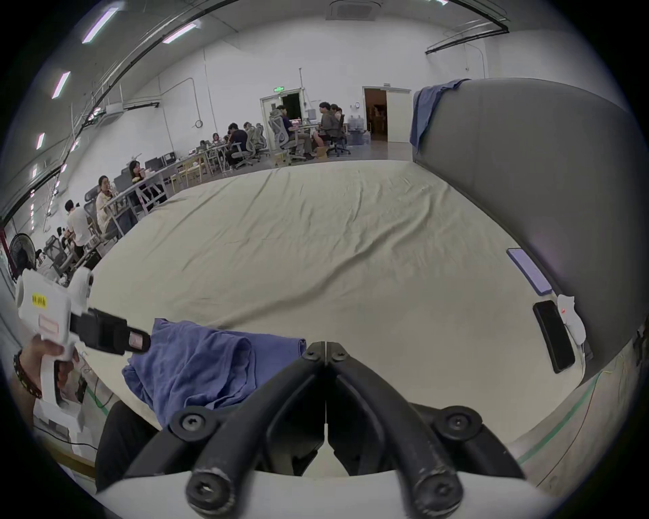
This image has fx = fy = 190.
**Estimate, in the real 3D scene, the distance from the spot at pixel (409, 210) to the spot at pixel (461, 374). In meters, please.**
Around 0.502 m.

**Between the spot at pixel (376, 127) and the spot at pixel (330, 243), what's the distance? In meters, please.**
Around 7.301 m.

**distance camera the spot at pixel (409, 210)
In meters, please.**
Around 0.572 m.

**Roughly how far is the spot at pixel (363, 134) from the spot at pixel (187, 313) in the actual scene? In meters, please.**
Around 6.391 m.

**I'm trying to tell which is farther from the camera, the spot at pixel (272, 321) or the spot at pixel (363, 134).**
The spot at pixel (363, 134).

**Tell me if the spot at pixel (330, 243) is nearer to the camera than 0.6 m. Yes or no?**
Yes.

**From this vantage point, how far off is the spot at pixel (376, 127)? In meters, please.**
Around 5.717 m.

